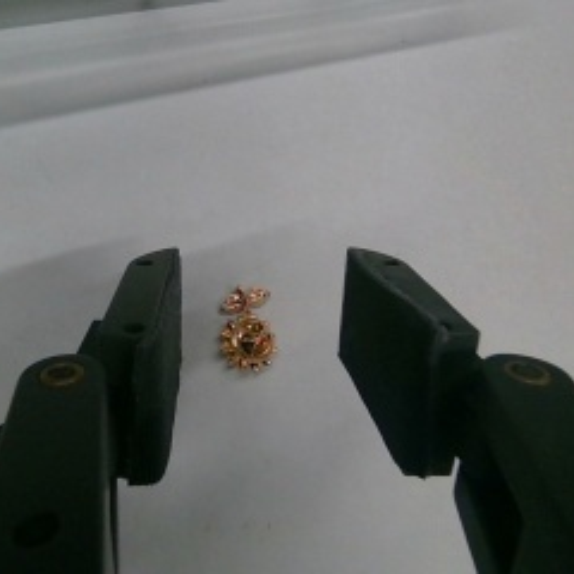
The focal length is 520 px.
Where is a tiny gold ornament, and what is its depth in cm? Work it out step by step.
Pixel: (247, 336)
Edge pixels: (248, 290), (248, 369)
Apparent size = 369 - 290 = 79 px
Physical size ≈ 2.0 cm
Distance from the camera = focal length * physical size / apparent size = 520 * 2.0 / 79 = 13.2 cm
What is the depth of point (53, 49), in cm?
12.9
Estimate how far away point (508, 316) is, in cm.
16.5
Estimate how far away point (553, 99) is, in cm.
18.9
